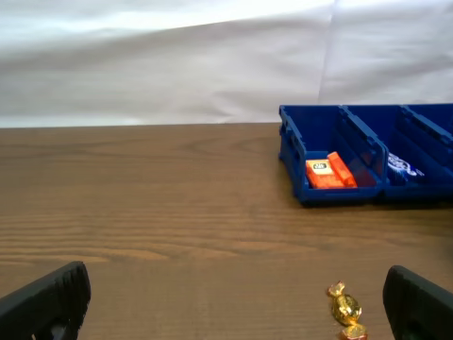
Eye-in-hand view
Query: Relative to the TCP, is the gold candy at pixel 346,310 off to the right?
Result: Yes.
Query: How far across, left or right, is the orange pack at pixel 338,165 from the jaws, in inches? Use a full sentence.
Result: Measured left/right from the fingertips, the orange pack at pixel 338,165 sits 4.8 in right.
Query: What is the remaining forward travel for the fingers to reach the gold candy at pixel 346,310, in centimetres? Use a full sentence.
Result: The forward offset of the gold candy at pixel 346,310 from the gripper's fingertips along the gripper's axis is 11.3 cm.
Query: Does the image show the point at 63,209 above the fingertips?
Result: Yes.
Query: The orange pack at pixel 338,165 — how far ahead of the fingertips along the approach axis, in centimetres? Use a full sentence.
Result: Along the gripper's pointing direction, the orange pack at pixel 338,165 lies ahead of the fingertips by 30.1 cm.
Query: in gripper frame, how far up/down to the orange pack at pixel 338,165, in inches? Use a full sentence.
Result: The up/down offset of the orange pack at pixel 338,165 from the tool axis, in gripper coordinates, is 3.9 in down.
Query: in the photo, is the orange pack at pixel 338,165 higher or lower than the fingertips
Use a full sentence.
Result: In the photo, the orange pack at pixel 338,165 appears higher than the fingertips.
